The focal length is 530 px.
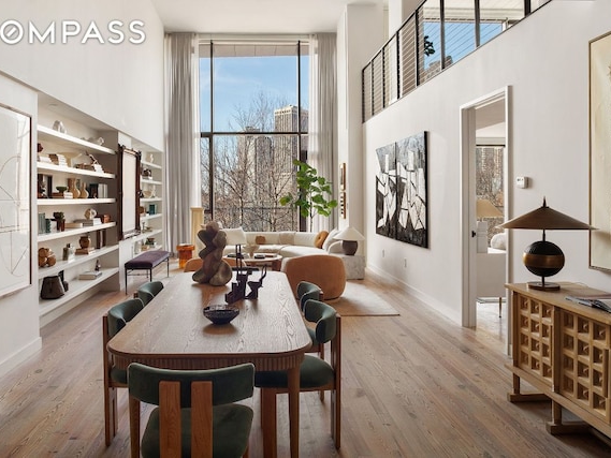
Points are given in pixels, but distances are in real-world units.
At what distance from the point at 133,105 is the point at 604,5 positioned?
710 centimetres

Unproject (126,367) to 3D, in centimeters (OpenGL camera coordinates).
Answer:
(-69, -53, -205)

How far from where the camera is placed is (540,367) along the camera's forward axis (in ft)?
10.4

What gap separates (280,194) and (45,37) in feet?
22.9

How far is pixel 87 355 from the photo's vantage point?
4.50 metres

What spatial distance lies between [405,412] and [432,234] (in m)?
3.48

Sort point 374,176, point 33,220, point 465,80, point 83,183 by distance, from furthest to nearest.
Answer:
point 374,176
point 83,183
point 465,80
point 33,220

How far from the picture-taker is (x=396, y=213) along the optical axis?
7.93 metres

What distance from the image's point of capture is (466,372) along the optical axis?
159 inches

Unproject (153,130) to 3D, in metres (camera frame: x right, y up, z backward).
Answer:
(-2.94, 1.90, -10.23)

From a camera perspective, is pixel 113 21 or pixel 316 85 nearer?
pixel 113 21

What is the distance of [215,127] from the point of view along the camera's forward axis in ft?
38.4

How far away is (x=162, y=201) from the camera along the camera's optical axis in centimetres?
1134

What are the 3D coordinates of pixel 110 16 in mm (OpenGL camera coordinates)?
(-2694, 2931, -7314)

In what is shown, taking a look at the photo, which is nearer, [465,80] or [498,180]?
[465,80]

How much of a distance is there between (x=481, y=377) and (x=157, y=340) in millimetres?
2647

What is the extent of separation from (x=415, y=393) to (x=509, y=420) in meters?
0.65

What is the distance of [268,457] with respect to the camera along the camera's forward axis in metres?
2.36

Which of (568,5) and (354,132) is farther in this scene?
(354,132)

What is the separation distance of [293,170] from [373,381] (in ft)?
27.3

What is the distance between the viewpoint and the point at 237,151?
11718mm

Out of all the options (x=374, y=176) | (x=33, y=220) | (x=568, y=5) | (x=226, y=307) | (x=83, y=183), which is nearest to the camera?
(x=226, y=307)

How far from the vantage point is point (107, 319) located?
8.90ft
